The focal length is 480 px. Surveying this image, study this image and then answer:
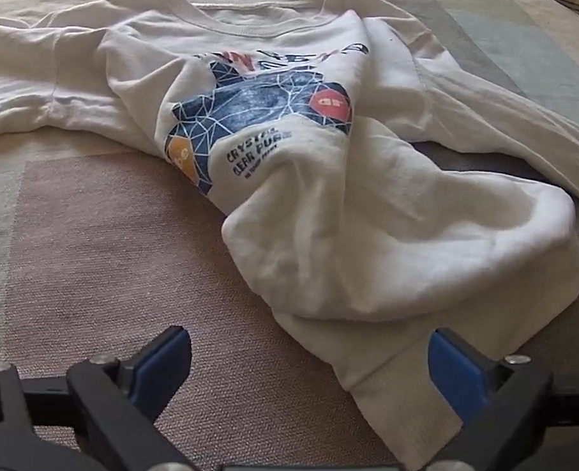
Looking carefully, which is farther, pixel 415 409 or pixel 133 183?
pixel 133 183

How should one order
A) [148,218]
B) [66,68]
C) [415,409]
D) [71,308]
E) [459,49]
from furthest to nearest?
[459,49] > [66,68] > [148,218] > [71,308] > [415,409]

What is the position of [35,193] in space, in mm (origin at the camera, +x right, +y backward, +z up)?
(-142, -240, 22)

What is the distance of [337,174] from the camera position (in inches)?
7.17

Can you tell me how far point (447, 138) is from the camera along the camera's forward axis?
12.41 inches

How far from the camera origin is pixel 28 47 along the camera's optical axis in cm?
29.8

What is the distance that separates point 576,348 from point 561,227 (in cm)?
7.7

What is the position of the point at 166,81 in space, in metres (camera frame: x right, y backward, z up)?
(-0.073, -0.263, 0.089)

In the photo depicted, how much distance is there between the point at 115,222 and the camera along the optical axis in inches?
9.32

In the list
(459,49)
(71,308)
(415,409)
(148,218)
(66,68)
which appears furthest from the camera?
(459,49)

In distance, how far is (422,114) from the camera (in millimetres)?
313

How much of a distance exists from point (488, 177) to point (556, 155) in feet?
0.46

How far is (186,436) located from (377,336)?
0.09m

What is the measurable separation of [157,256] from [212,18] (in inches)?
10.25

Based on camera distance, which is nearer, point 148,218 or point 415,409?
point 415,409

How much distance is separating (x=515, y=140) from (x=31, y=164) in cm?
32.7

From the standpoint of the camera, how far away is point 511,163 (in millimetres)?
323

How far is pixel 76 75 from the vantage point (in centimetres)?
29.5

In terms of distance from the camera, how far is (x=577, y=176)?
1.038 feet

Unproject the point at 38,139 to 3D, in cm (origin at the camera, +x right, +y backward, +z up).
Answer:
(-15.8, -26.6, 5.9)

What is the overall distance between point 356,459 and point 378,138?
148 millimetres

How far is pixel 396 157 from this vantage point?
21.9cm

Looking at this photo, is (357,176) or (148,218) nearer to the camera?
(357,176)
